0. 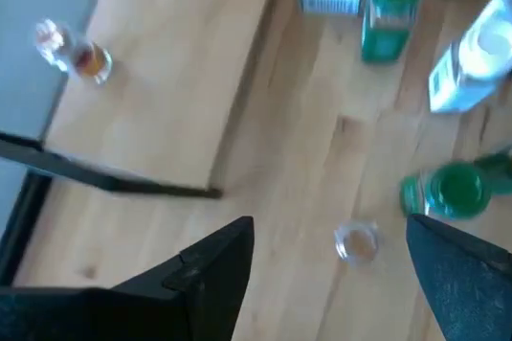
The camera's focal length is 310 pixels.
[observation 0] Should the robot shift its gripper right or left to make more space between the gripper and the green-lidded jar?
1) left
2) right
1
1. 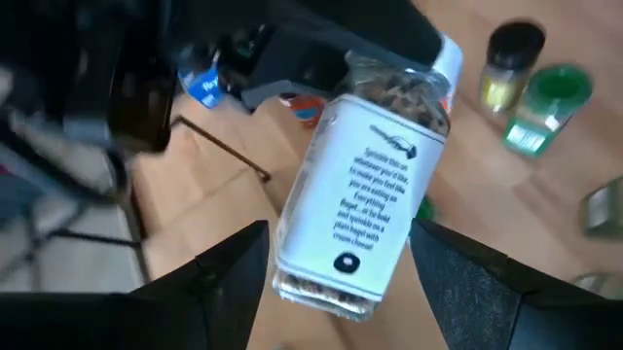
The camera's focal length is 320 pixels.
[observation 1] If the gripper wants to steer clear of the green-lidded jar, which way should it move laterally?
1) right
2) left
2
